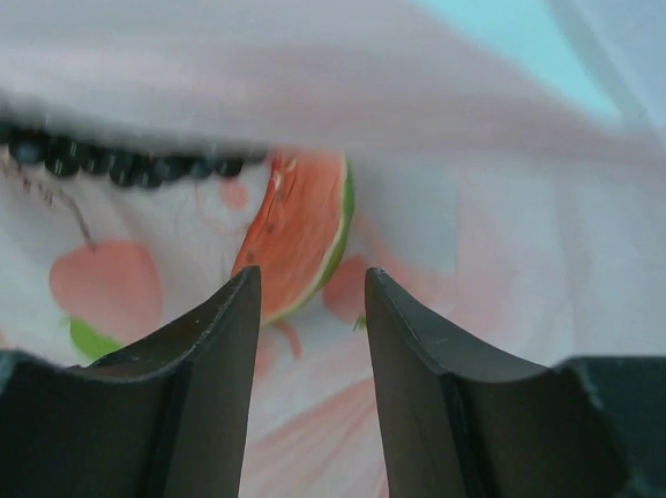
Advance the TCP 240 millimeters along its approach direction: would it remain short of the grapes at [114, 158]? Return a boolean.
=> False
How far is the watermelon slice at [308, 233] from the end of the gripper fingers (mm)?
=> 129 millimeters.
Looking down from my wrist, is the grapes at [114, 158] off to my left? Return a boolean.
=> True
